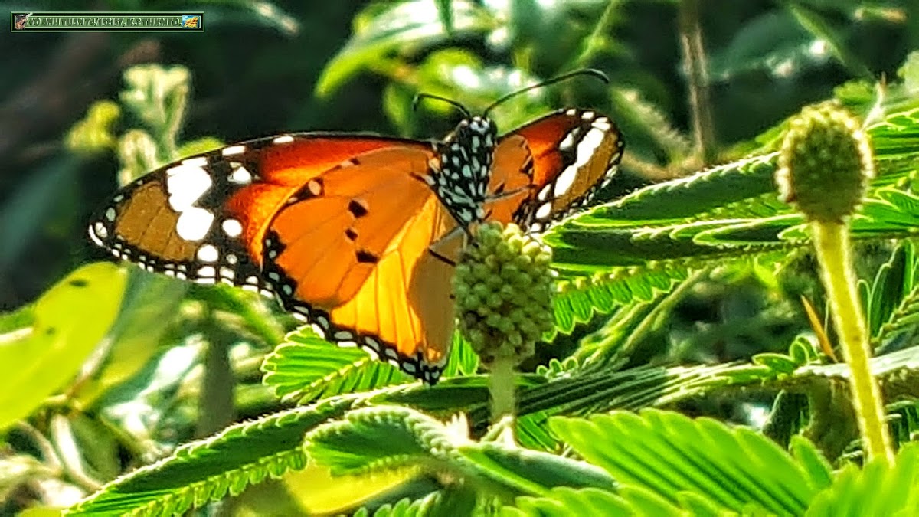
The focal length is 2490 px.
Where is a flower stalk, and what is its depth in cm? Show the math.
Pixel: (828, 210)
Opposite edges: (814, 108), (874, 456)
Apparent size = √((874 − 814)² + (456 − 108)²) = 353 px
Real size ≈ 4.1 cm
Distance = focal length × real size ÷ apparent size = 2490 × 4.1 ÷ 353 = 28.9 cm
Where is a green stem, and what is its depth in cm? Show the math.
Pixel: (853, 334)
Opposite edges: (825, 224), (887, 461)
Apparent size = √((887 − 825)² + (461 − 224)²) = 245 px
Real size ≈ 2.8 cm
Distance = focal length × real size ÷ apparent size = 2490 × 2.8 ÷ 245 = 28.5 cm
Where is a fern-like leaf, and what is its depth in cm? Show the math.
Pixel: (215, 466)
Opposite edges: (69, 513), (353, 403)
Apparent size = √((353 − 69)² + (513 − 403)²) = 305 px
Real size ≈ 4.0 cm
Distance = focal length × real size ÷ apparent size = 2490 × 4.0 ÷ 305 = 32.7 cm
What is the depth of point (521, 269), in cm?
33.3
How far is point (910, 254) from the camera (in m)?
0.37
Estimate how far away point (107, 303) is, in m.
0.45
